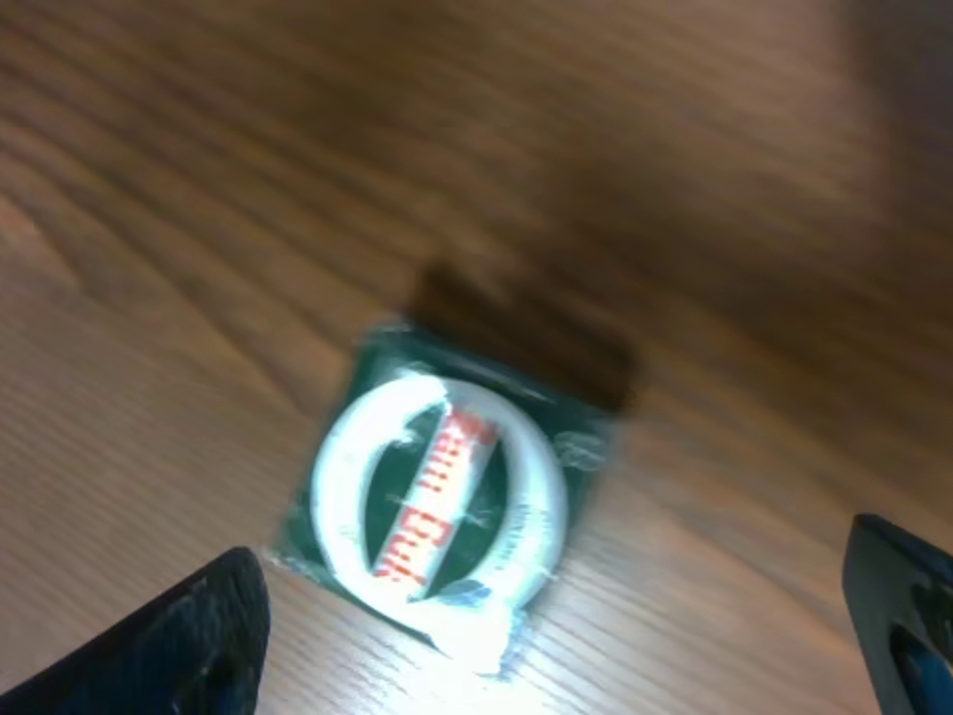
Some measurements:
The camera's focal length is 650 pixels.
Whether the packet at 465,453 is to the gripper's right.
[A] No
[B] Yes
[A]

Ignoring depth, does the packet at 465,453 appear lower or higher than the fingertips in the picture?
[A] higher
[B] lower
[A]

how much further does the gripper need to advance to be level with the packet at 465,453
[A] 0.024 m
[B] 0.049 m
[B]

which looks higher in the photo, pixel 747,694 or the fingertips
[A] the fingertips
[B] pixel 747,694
[A]

